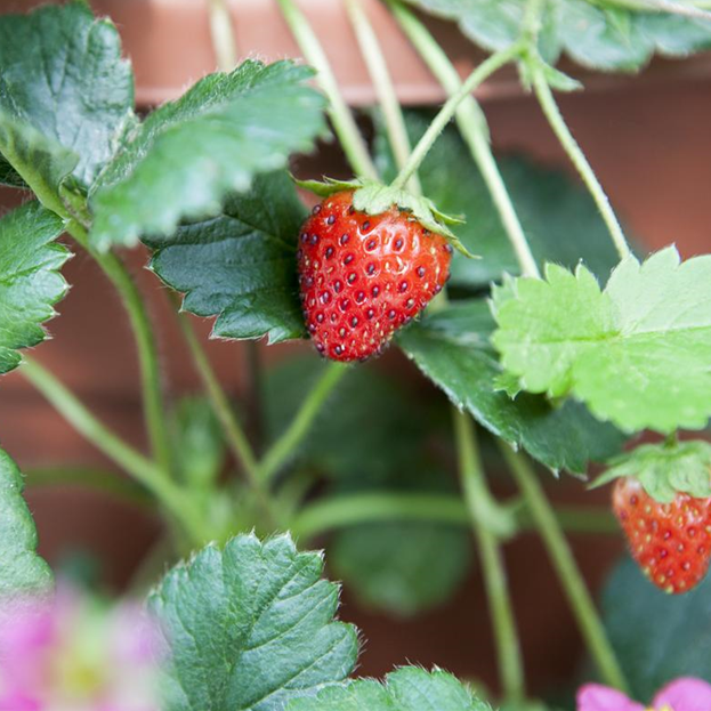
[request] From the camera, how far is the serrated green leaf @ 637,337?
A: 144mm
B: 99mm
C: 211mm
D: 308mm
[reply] C
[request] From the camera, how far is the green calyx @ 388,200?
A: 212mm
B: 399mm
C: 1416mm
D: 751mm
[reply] A
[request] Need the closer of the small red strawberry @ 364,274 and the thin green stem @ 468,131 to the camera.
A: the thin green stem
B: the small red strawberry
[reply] B
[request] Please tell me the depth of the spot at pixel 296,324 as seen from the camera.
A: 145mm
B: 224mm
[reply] B
